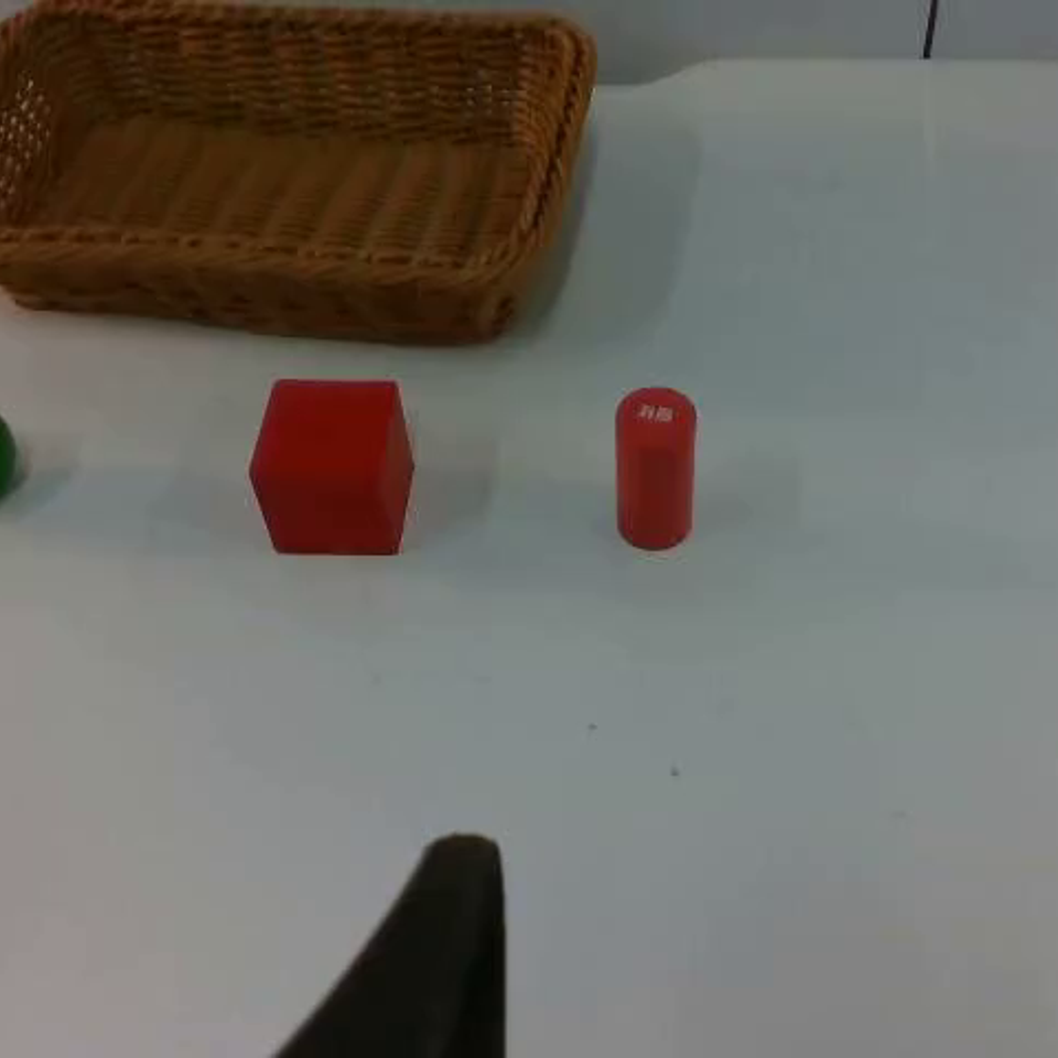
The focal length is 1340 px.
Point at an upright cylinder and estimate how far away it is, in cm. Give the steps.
Location: (655, 468)
Edge pixels: (616, 469), (695, 469)
Size in the image = 695 - 616 = 79 px
Actual size: about 2.9 cm
Depth = focal length * actual size / size in the image = 1340 * 2.9 / 79 = 49.2 cm
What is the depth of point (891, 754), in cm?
45.2
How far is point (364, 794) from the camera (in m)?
0.452
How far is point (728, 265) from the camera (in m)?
0.626
